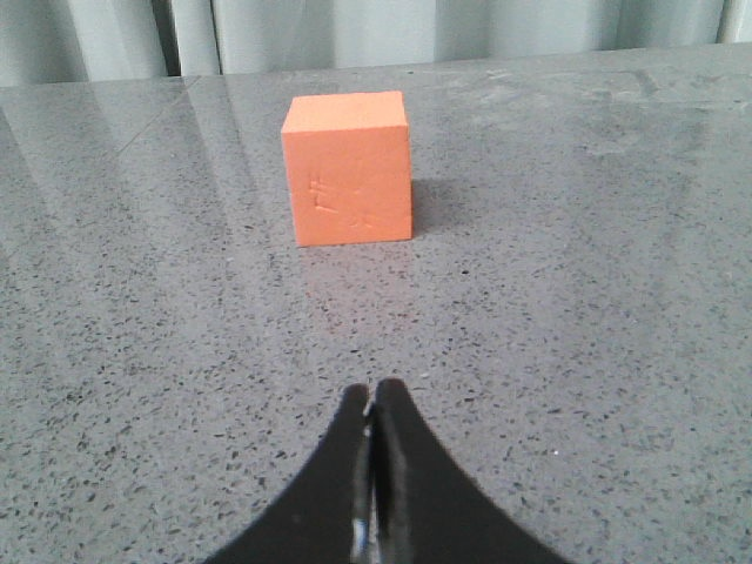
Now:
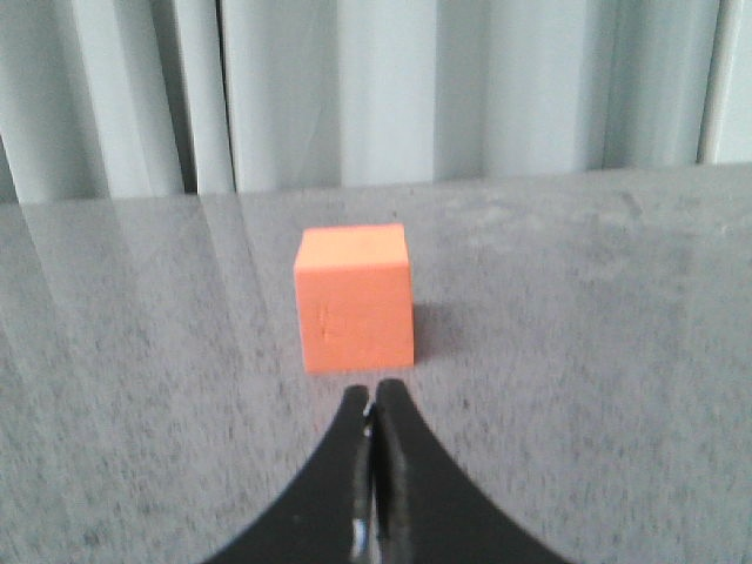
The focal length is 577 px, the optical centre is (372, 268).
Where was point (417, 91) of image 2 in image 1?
out of view
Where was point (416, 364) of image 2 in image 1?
[414, 237]
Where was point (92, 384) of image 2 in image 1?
[73, 257]
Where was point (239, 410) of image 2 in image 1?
[228, 280]
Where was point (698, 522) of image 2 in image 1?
[707, 378]
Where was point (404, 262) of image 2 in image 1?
[402, 128]
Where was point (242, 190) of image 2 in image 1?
[229, 72]
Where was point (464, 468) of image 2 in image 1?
[463, 331]
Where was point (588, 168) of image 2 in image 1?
[600, 48]
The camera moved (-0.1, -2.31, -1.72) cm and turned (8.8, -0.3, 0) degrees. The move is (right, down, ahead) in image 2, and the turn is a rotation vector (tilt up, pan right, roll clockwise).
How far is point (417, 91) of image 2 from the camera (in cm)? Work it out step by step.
In image 1: out of view, so can't triangulate
Depth by eye ≈ 61.7 cm
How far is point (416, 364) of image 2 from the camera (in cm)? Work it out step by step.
In image 1: (414, 237)
Lens distortion: small
Corrected for the turn = (414, 237) rotated by (-8.8, 0.3, 0) degrees = (417, 326)
Disparity in y = 326 − 364 = -38 px
Pixels from centre = 326 − 268 = 58 px
Depth = (focal length × move down − pixels from centre × move ahead) ÷ disparity = (577 × (-2.31) − 58 × (-1.72)) ÷ (-38) = (-1332.87 − (-99.76)) ÷ (-38) = -1233.11 ÷ (-38) = 32.5 cm
